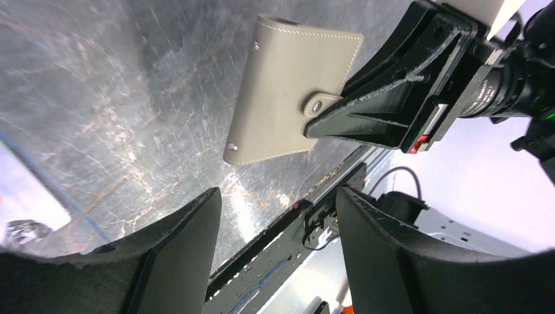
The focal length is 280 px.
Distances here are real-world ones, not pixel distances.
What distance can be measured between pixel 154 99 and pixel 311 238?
0.366 meters

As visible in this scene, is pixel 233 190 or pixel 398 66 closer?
pixel 398 66

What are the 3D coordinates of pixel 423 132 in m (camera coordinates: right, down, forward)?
(0.109, -0.020, 0.217)

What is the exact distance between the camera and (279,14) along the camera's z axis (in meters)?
0.292

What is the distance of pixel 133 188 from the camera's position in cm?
23.2

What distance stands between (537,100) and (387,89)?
13.2 cm

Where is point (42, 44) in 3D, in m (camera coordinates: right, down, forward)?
(-0.139, -0.066, 0.163)

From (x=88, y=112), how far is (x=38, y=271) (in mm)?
185

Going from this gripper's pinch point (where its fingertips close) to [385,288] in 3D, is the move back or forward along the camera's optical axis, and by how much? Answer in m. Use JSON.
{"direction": "back", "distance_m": 0.068}

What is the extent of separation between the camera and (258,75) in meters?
0.167

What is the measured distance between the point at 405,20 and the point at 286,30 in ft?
0.341

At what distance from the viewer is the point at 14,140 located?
16.7cm

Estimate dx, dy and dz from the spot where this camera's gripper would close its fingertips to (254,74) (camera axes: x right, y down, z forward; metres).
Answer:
(-0.014, -0.068, 0.018)

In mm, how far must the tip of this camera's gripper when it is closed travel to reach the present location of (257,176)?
201

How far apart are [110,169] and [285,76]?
150 millimetres

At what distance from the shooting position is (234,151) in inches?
7.88

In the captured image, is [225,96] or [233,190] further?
[233,190]

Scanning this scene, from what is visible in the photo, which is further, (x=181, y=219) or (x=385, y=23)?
(x=385, y=23)

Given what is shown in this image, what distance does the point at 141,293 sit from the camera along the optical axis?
0.209 ft

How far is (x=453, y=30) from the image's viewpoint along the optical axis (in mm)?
170

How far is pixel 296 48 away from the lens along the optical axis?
16.7 centimetres

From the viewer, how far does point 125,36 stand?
194 millimetres

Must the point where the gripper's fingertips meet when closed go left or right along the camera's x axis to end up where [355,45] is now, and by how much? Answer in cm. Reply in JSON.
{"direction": "right", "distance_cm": 5.2}

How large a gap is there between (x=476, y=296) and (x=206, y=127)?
250 millimetres

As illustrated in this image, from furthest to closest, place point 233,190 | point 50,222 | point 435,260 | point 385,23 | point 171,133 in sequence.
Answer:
point 385,23
point 233,190
point 171,133
point 50,222
point 435,260

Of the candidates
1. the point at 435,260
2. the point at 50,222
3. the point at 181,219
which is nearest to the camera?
the point at 435,260

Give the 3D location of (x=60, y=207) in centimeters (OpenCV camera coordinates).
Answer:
(-15.0, 3.3, 19.0)
